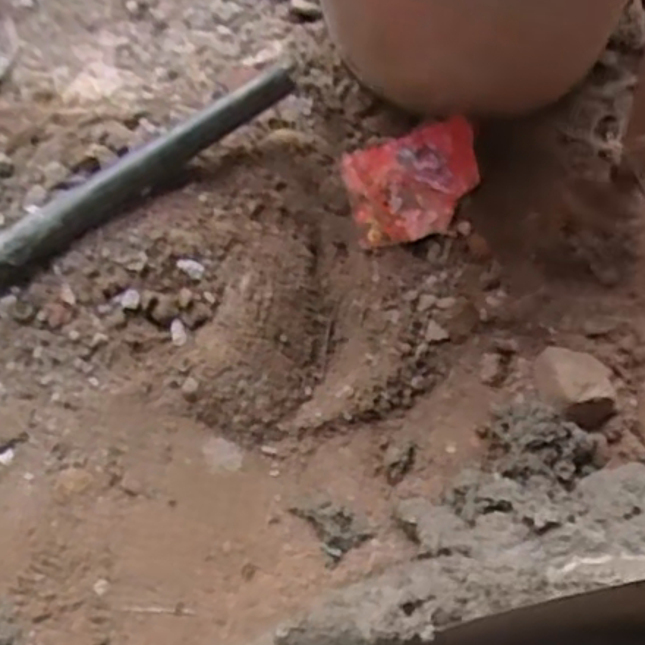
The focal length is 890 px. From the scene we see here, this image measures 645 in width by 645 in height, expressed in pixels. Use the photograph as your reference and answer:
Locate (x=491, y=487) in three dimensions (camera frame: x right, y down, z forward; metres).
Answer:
(0.088, 0.085, 0.447)

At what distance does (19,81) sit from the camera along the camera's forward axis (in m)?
0.654

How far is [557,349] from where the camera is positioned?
1.600 feet

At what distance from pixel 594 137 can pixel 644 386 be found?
0.567ft

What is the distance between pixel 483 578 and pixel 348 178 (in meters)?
0.269

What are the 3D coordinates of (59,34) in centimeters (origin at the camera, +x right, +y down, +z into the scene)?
(-18.8, -20.9, 68.5)

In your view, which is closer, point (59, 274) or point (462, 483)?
point (462, 483)

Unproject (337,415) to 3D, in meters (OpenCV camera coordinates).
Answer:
(0.010, 0.052, 0.499)

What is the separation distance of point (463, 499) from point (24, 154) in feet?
1.153

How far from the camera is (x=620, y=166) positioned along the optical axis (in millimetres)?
544

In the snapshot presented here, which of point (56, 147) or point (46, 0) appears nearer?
point (56, 147)

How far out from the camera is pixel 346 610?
0.423 meters

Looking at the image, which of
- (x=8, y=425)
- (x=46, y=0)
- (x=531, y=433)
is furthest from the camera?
(x=46, y=0)

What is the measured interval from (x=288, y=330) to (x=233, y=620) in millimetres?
160

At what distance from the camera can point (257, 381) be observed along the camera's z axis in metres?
0.499

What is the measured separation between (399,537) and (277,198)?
0.216m

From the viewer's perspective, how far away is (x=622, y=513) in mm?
430

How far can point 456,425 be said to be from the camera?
0.494 metres

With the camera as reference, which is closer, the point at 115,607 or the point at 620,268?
the point at 115,607

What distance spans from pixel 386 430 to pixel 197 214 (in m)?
0.168

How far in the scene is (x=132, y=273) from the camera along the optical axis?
523 mm

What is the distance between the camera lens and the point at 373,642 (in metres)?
0.393

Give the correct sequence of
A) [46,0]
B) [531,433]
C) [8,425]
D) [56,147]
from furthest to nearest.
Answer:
[46,0] > [56,147] > [8,425] > [531,433]
